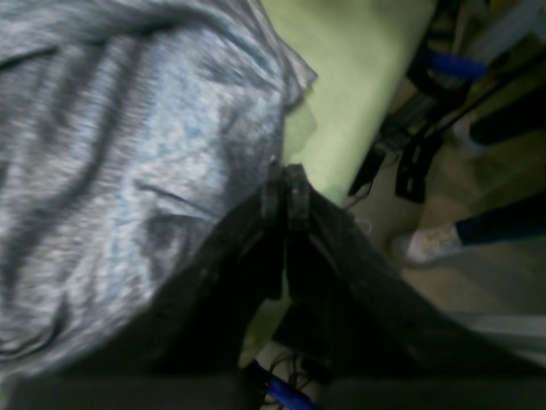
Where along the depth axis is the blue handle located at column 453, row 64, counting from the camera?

0.361 m

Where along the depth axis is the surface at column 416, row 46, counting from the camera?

0.287 m

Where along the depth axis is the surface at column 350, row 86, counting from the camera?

0.243 m

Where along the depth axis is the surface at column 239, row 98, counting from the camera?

0.158 m

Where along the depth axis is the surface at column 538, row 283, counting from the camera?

1.222 m

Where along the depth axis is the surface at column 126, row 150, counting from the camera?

0.158 m

